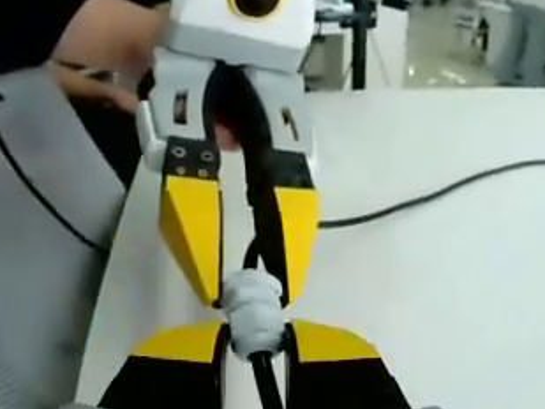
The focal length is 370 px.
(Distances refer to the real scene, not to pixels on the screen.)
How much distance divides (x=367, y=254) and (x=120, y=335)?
198mm

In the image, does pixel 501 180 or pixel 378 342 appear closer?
pixel 378 342

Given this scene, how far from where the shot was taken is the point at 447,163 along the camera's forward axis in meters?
0.420

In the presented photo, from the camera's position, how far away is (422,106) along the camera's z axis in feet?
1.889

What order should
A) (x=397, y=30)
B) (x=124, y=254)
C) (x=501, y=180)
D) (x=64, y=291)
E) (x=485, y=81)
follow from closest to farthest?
(x=64, y=291), (x=124, y=254), (x=501, y=180), (x=397, y=30), (x=485, y=81)

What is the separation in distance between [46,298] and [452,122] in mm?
564

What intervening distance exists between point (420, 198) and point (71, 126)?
14.10 inches

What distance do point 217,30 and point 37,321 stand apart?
0.220 meters

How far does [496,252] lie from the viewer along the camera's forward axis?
0.945 ft

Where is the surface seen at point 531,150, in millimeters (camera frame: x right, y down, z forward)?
(377, -59, 442)

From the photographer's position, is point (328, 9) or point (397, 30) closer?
point (328, 9)

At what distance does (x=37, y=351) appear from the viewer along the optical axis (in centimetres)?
19.9

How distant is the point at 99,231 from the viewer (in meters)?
0.320

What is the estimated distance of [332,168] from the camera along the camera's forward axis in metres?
0.416

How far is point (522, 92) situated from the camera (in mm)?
665

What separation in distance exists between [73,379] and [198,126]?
0.647 feet

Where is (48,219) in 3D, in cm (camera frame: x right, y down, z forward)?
(-17.6, 1.8, 26.0)

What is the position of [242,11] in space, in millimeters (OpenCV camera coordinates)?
(-14, -95, 166)

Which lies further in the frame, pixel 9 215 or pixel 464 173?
pixel 464 173

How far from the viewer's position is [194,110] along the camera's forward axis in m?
0.174

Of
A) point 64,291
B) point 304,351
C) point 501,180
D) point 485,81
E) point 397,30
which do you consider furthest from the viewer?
point 485,81

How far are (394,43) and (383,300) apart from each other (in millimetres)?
2014

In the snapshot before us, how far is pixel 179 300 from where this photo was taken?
0.260 meters
